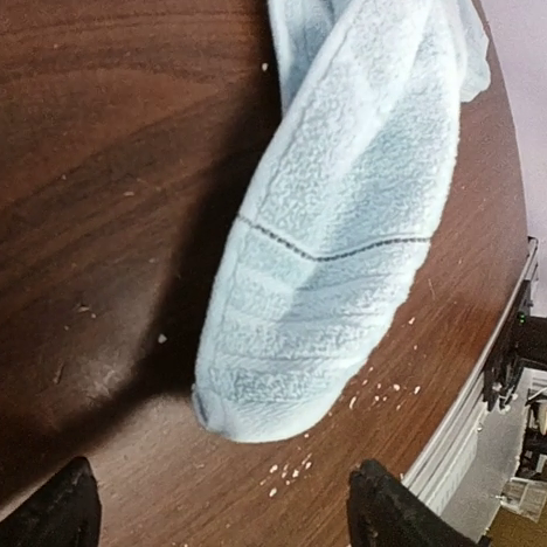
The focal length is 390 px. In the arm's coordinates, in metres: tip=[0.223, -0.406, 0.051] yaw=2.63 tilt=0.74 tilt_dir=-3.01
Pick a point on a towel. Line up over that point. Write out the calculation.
Towel: pixel (333, 228)
Where the gripper would land: (159, 436)
Error right in the image ≈ 0.062 m
Error up in the image ≈ 0.071 m
Image right, in the arm's axes = (cos(yaw), sin(yaw)) = (cos(2.63), sin(2.63)) = (-0.872, 0.490)
Image up, in the arm's axes = (-sin(yaw), cos(yaw)) = (-0.490, -0.872)
Move = error right × image right + error up × image up = 0.062 × (-0.872, 0.490) + 0.071 × (-0.490, -0.872) = (-0.089, -0.032) m
Target = tip + move = (0.223, -0.406) + (-0.089, -0.032) = (0.134, -0.438) m
Distance to move = √((-0.089)² + (-0.032)²) = 0.095 m
Lined up before moving (within 0.02 m)? 0.095 ≥ 0.02, so no
